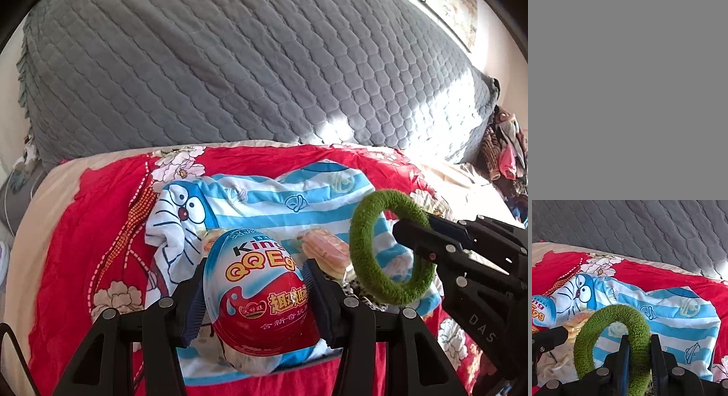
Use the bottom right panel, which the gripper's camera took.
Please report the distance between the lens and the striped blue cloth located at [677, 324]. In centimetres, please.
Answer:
27.3 cm
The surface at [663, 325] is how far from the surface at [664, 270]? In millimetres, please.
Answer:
183 mm
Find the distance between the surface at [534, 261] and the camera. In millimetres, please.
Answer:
486 mm
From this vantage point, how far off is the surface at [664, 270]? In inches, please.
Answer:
16.7 in
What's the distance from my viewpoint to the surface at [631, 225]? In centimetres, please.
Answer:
47.1 cm
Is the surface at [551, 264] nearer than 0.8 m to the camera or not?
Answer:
yes
